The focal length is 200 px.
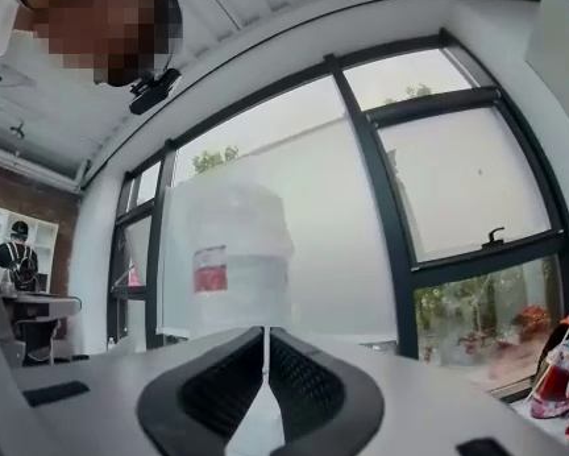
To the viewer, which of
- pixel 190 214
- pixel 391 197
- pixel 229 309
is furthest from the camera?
pixel 391 197

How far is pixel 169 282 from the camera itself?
4.548 feet

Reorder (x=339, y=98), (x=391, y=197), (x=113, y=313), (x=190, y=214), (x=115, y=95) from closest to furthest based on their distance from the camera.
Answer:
1. (x=190, y=214)
2. (x=391, y=197)
3. (x=339, y=98)
4. (x=115, y=95)
5. (x=113, y=313)

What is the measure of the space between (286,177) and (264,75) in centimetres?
89.3

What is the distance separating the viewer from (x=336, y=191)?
3.336 ft

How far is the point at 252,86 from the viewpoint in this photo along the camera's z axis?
1393mm

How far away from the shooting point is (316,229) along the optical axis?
3.313ft

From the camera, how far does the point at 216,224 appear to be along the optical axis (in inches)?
17.22

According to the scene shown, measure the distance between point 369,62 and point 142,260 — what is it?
101.09 inches

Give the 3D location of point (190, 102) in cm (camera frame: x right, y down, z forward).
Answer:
(-78.2, -108.2, 143.4)

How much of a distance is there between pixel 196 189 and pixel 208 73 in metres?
0.950

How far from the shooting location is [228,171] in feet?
4.574

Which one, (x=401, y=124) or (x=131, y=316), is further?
(x=131, y=316)

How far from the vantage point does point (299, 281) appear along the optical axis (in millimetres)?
980

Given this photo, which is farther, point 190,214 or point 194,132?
point 194,132

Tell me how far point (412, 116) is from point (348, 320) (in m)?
1.081

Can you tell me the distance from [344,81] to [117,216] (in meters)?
2.604

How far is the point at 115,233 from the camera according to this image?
6.103 ft

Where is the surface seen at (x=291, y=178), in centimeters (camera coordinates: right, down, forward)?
(4.4, -29.0, 115.1)

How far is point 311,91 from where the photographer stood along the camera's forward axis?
1287 mm

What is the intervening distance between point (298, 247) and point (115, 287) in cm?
202.3

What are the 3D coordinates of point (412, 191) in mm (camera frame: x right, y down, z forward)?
(590, -169, 833)
